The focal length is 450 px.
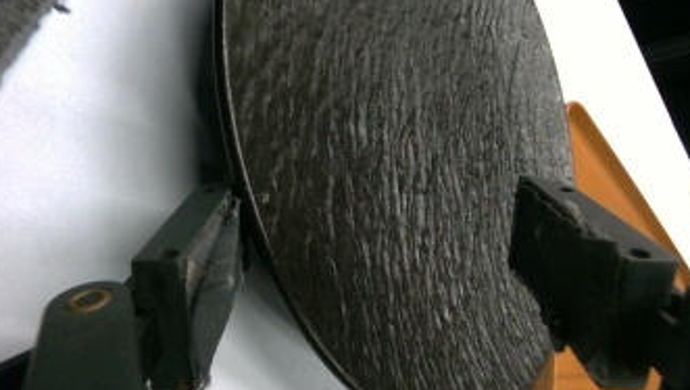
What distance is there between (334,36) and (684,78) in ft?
4.733

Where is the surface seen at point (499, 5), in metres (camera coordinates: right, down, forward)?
(0.071, -0.087, 0.203)

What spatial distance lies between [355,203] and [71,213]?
0.218 feet

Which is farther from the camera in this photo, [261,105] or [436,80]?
[436,80]

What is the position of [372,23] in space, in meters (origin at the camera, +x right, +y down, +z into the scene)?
(0.009, -0.054, 0.140)

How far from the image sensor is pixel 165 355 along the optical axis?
0.067m

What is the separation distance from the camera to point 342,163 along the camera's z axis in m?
0.122

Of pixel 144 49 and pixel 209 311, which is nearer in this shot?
pixel 209 311

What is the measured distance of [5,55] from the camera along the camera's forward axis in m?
0.083

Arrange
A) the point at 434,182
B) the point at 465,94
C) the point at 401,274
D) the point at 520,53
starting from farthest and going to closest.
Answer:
the point at 520,53, the point at 465,94, the point at 434,182, the point at 401,274

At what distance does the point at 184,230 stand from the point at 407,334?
0.082m

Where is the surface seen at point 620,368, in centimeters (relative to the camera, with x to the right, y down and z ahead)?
(4.4, 2.7, 7.2)

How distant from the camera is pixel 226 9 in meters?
0.093

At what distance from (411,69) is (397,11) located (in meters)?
0.020

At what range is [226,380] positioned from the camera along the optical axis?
0.108 m

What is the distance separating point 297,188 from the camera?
0.108m

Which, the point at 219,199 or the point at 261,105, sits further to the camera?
the point at 261,105

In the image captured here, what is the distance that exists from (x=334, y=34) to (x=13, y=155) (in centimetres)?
8.2

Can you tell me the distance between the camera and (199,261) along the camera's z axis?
2.75 inches

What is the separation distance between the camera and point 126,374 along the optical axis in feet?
0.157

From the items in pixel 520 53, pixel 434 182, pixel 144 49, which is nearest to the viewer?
pixel 144 49

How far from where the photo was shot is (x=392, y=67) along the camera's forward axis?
14.5cm

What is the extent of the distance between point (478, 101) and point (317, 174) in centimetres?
9.8
